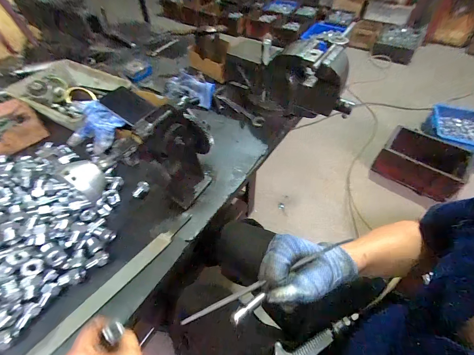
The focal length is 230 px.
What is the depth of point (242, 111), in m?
0.60
